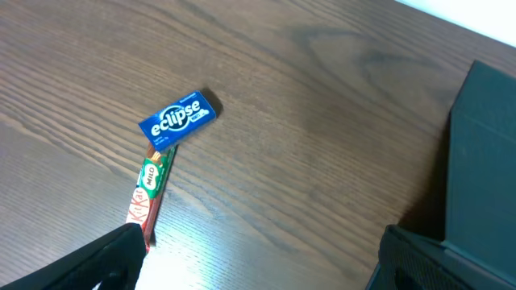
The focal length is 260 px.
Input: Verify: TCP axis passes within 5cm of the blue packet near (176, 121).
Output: no
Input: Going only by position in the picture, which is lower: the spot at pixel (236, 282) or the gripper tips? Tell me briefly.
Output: The spot at pixel (236, 282) is lower in the picture.
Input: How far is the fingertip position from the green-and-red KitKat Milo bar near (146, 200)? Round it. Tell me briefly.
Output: I estimate 23cm.
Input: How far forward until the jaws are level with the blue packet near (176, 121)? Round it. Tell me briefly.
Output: Estimated 20cm.
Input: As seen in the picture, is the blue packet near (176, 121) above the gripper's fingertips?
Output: Yes.
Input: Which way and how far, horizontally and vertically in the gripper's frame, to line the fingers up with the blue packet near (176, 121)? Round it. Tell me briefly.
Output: Move 9cm to the left and 3cm down.
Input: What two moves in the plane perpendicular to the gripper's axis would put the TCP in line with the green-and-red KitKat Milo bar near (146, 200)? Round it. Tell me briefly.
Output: Go 13cm to the left and 11cm down.
